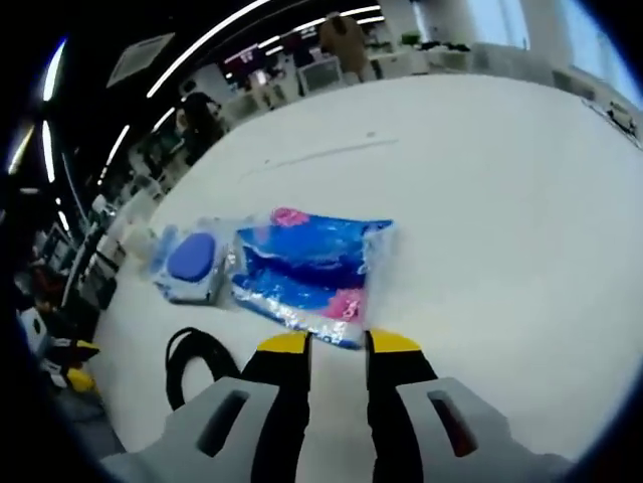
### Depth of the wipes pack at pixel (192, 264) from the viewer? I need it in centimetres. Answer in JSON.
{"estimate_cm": 22.1}

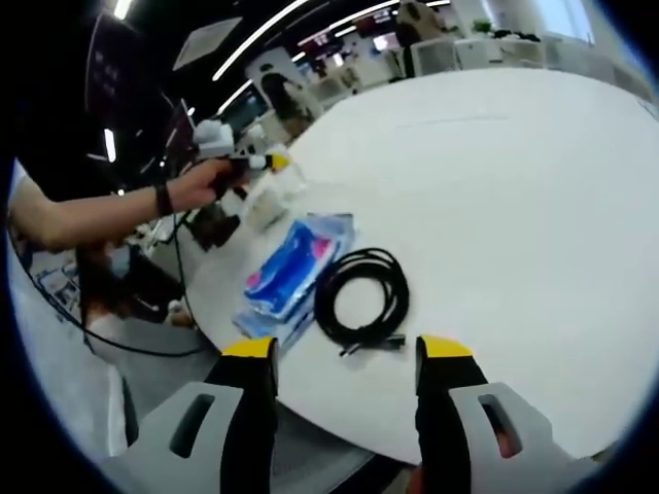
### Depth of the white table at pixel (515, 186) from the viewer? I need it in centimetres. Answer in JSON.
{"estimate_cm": 20.8}

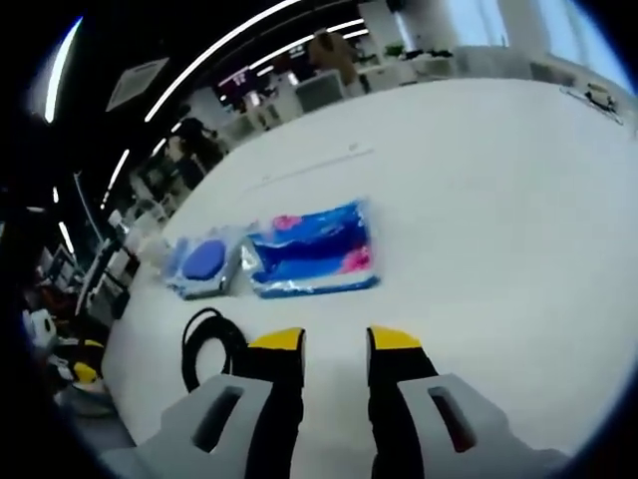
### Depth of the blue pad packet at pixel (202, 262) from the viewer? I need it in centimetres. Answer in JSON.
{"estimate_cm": 27.3}

